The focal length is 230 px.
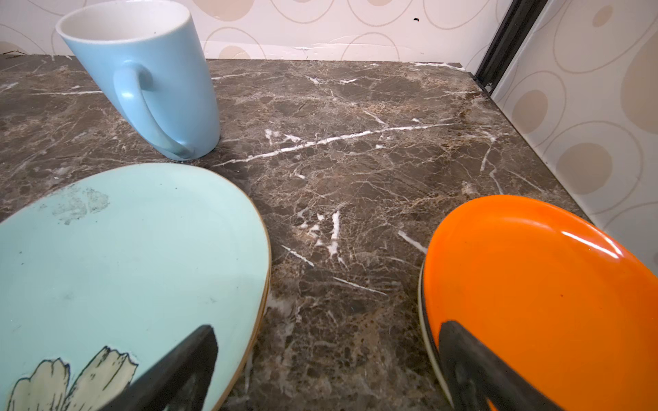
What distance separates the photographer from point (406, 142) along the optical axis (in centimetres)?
26.0

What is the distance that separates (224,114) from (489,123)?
1.076ft

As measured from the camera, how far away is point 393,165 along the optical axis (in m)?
0.238

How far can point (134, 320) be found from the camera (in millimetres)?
141

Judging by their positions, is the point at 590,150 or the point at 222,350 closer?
the point at 222,350

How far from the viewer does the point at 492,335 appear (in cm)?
13.6

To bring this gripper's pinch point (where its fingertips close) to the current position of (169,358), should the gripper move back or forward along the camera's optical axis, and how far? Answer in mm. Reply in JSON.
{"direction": "back", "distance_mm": 22}

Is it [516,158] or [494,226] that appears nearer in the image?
[494,226]

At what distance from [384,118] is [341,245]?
0.573ft

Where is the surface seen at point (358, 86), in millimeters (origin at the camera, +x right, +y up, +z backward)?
(42, 155, -326)

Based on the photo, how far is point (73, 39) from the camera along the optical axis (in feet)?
0.456

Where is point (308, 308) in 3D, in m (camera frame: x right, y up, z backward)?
(-0.014, -0.066, -0.156)

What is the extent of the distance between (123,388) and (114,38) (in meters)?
0.234

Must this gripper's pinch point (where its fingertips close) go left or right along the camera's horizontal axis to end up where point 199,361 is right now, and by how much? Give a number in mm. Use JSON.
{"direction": "left", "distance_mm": 45}

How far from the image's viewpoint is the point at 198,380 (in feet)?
0.271

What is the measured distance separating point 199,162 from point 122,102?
0.305 ft

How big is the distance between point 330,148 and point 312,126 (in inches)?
1.58

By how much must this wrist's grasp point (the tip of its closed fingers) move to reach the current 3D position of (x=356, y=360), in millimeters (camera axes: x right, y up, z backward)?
(18, -39, -46)

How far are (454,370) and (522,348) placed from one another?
0.276 ft

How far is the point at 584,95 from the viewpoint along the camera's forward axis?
0.273 m

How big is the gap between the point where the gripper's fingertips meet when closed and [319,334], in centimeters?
6.0

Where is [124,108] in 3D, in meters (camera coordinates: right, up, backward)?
(-0.124, 0.054, -0.139)

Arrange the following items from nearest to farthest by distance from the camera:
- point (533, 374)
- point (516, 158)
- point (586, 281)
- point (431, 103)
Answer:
point (533, 374) → point (586, 281) → point (516, 158) → point (431, 103)

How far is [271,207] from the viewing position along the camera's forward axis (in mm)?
202

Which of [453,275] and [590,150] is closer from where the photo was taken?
[453,275]

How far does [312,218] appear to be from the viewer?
19.7cm

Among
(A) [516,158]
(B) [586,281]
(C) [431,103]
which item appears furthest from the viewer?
(C) [431,103]
